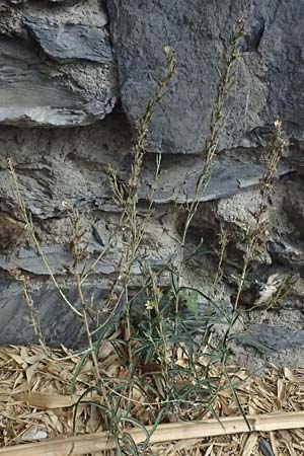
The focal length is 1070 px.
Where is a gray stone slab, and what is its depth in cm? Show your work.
Location: (191, 175)
Opposite edges: (142, 187), (290, 171)
Span in the image = √((290 - 142)² + (187 - 171)²) = 149 px
Real span ≈ 24.0 cm
Depth = focal length · real span / span in the image = 1070 · 24.0 / 149 = 172.3 cm
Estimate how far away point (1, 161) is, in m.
1.674
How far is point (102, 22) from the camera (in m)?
1.583
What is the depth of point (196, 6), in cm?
157.7
